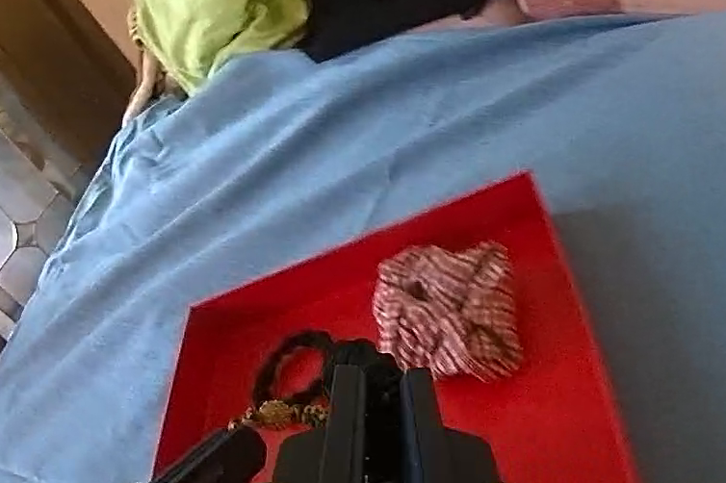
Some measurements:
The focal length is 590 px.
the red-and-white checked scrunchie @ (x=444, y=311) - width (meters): 0.07
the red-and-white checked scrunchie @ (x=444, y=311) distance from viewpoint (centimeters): 28
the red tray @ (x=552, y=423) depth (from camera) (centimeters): 24
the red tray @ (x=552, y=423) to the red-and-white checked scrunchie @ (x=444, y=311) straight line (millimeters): 74
